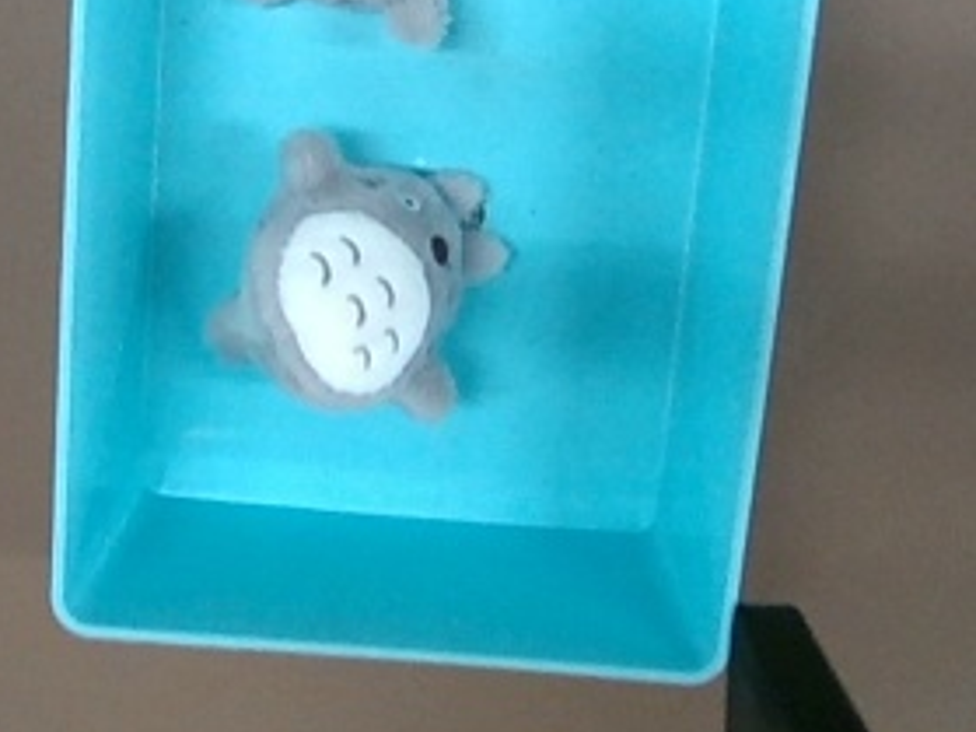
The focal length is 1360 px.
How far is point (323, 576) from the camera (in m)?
0.525
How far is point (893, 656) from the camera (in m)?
0.591
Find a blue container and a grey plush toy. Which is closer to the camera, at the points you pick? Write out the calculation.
Blue container: at (617, 75), depth ≈ 54.7 cm
Grey plush toy: at (369, 257), depth ≈ 48.9 cm
Depths: 48.9 < 54.7
Closer to the camera: grey plush toy
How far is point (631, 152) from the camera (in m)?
0.552
